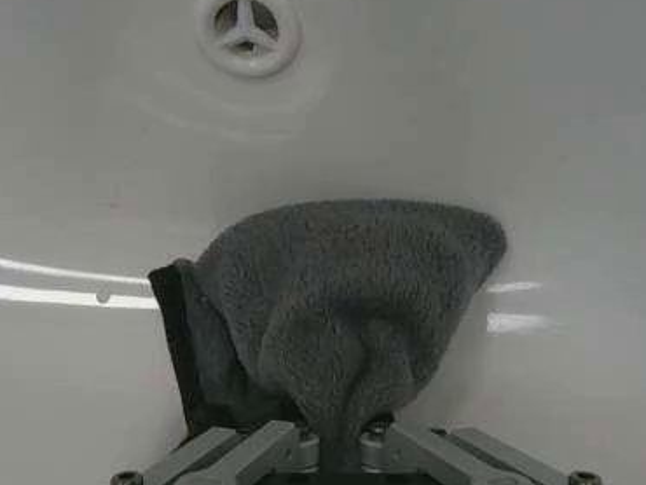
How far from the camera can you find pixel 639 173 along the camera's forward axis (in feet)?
0.649

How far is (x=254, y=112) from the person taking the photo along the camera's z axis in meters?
0.214

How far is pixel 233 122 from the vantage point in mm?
217

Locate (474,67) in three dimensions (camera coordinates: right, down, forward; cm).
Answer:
(4.3, -5.0, 19.6)

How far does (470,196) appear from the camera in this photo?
20.7 cm

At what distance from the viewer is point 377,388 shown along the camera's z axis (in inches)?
6.64

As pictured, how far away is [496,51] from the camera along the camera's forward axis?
193 mm

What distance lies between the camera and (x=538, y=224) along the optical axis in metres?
0.208

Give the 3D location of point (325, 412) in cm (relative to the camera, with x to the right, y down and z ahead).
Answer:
(0.1, 4.2, 16.5)

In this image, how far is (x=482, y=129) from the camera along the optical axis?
0.660 feet

